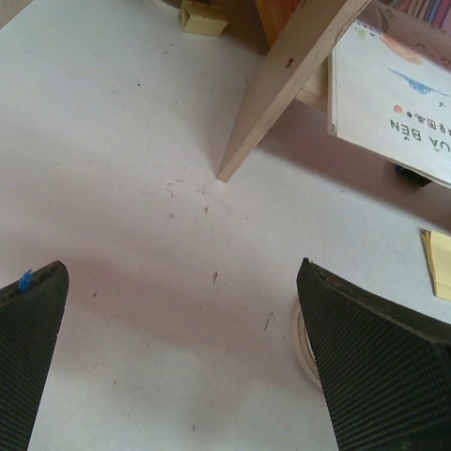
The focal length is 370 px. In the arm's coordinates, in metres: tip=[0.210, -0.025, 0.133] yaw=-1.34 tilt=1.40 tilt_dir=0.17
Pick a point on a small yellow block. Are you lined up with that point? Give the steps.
Small yellow block: at (201, 19)
Going straight down, the gripper lands at: (119, 337)
Offset right in the image ≈ 0.057 m
Offset up in the image ≈ 0.361 m
Image right, in the arm's axes = (cos(yaw), sin(yaw)) = (cos(-1.34), sin(-1.34)) = (0.229, -0.973)
Image up, in the arm's axes = (-sin(yaw), cos(yaw)) = (0.973, 0.229)
Move = offset right · image right + offset up · image up = 0.057 · (0.229, -0.973) + 0.361 · (0.973, 0.229) = (0.364, 0.027) m
New position = tip + move = (0.210, -0.025) + (0.364, 0.027) = (0.574, 0.002) m
Length of the move = √(0.364² + 0.027²) = 0.365 m
Lined up (within 0.02 m)? 0.365 ≥ 0.02, so no
